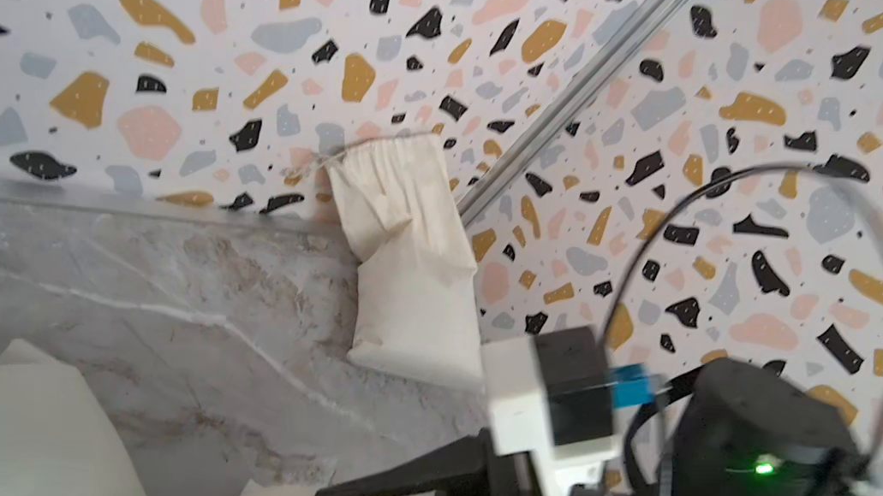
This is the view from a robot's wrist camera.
The cream cloth soil bag near (390, 178) has a width of 140 mm.
Based on the photo, the length of the cream cloth soil bag near (390, 178) is estimated at 274 mm.
In this image, the depth of the cream cloth soil bag near (390, 178) is roughly 703 mm.
